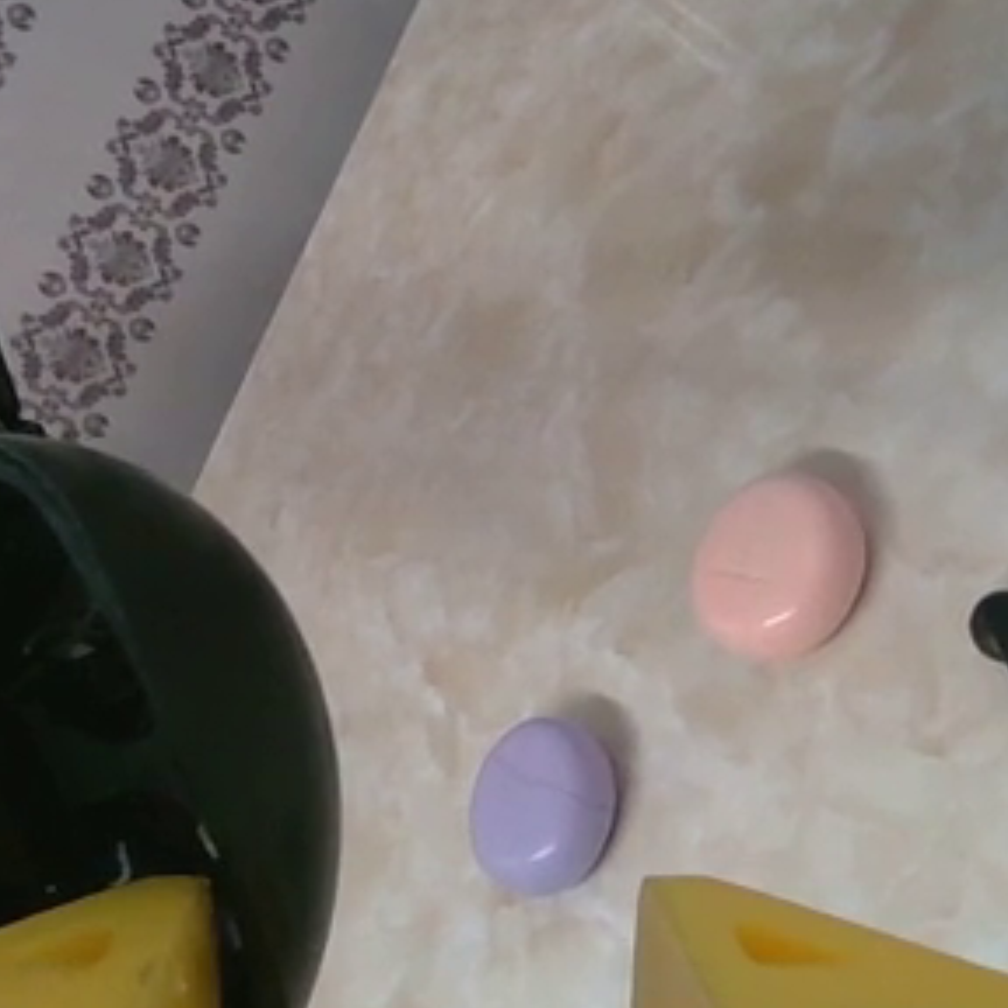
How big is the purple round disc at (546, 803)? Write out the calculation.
Physical span ≈ 4.8 cm
Edges: (546, 715), (546, 894)
Span in the image = 894 - 715 = 179 px
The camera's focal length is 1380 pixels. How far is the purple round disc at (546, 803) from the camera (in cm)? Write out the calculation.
Depth = focal length · physical span / span in the image = 1380 · 4.8 / 179 = 37.0 cm
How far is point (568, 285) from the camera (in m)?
0.511
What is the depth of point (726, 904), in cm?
8.4
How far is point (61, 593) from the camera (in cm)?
8.7
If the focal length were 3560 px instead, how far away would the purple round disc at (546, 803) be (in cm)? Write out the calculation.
Depth = focal length · physical span / span in the image = 3560 · 4.8 / 179 = 95.5 cm
